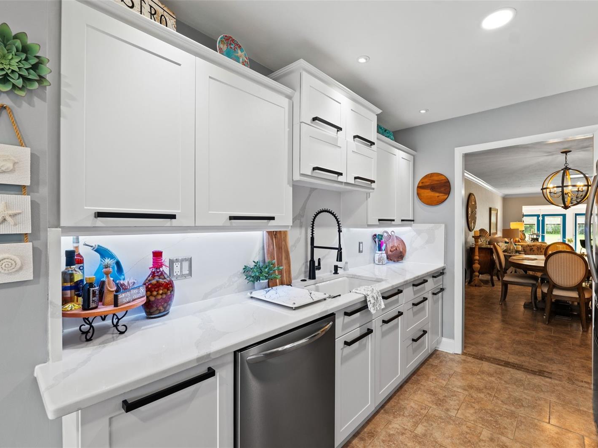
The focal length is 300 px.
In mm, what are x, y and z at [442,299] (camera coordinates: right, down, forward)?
(1611, 847, 3289)

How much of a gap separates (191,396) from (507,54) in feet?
8.93

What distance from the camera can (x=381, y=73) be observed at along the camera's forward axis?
7.71 ft

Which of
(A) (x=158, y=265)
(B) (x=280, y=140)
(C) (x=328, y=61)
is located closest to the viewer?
(A) (x=158, y=265)

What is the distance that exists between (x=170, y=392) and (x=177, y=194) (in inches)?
31.1

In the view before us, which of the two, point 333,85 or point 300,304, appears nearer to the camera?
point 300,304

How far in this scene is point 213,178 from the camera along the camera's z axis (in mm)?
1519

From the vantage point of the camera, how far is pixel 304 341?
1481mm

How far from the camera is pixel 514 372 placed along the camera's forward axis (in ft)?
9.02

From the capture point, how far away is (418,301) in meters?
2.68

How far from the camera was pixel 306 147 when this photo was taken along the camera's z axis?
6.42ft

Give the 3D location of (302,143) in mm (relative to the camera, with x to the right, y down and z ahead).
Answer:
(26, -520, 1937)

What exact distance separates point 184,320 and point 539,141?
3302 mm

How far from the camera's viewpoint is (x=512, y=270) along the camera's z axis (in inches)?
339

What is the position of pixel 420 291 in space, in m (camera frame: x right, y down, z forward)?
(1.12, 0.62, 2.71)

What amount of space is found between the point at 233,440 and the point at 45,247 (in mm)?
1037

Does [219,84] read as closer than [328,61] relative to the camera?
Yes

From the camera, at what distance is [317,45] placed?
6.58 feet

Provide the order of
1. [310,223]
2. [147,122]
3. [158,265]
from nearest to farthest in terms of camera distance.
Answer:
[147,122], [158,265], [310,223]

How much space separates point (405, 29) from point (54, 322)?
89.1 inches

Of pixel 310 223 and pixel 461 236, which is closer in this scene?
pixel 310 223

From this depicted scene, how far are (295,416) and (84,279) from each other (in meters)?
1.14

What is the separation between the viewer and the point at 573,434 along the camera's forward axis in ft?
6.33
